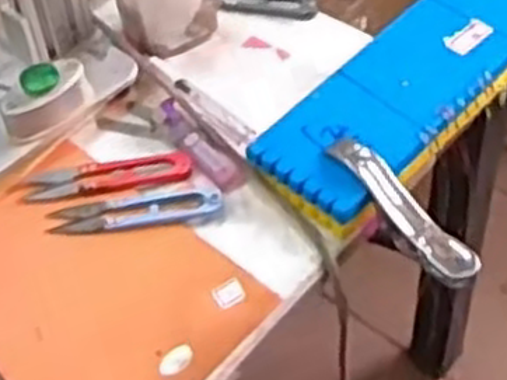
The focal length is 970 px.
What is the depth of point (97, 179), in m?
0.597
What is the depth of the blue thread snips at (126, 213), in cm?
58.3
